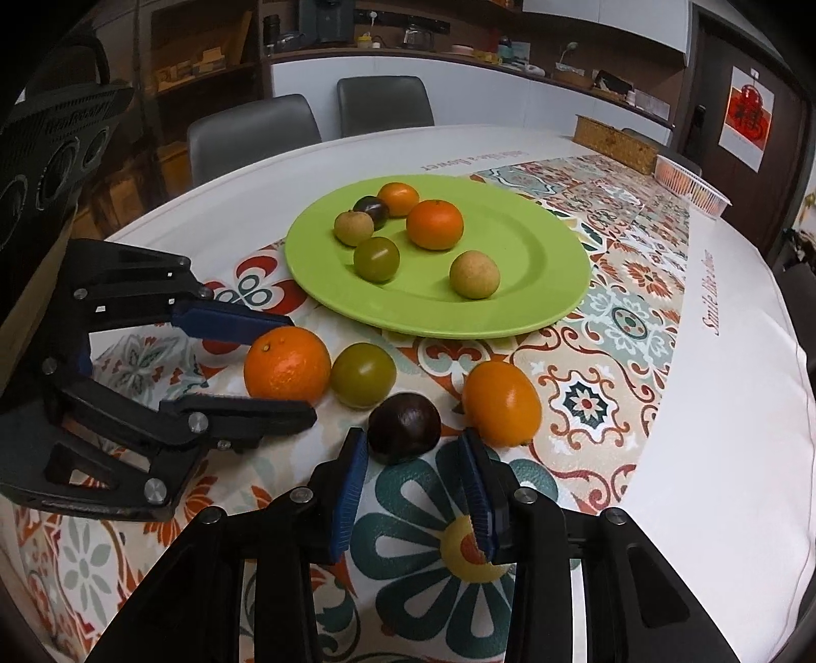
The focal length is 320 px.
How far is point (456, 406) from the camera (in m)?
0.142
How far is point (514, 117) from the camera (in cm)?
137.5
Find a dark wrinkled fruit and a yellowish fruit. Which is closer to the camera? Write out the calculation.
Dark wrinkled fruit: pixel (406, 424), depth ≈ 11.2 cm
Yellowish fruit: pixel (474, 275), depth ≈ 16.6 cm
Depths: 11.2 < 16.6
Closer: dark wrinkled fruit
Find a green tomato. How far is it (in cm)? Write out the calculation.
Location: (363, 371)
Edges: (344, 404), (380, 347)
Size in pixels = √((380 - 344)² + (404 - 347)²) = 67 px
Actual size ≈ 2.8 cm
Depth = focal length × actual size / size in pixels = 320 × 2.8 / 67 = 13.4 cm
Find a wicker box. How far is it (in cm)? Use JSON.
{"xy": [593, 134], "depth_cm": 63.9}
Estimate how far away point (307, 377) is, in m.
0.119
